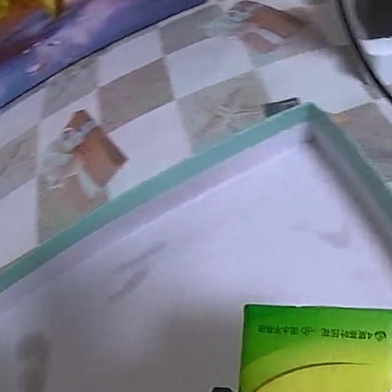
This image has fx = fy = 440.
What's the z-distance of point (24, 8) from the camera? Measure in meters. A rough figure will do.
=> Estimated at 0.39 meters.
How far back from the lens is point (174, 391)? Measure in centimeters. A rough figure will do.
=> About 20 centimeters from the camera.
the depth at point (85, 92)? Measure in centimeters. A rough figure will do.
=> Approximately 38 centimeters.
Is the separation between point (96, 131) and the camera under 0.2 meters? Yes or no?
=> No.
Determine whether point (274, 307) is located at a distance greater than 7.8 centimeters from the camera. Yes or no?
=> Yes.
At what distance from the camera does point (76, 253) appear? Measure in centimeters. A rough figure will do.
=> Looks like 27 centimeters.
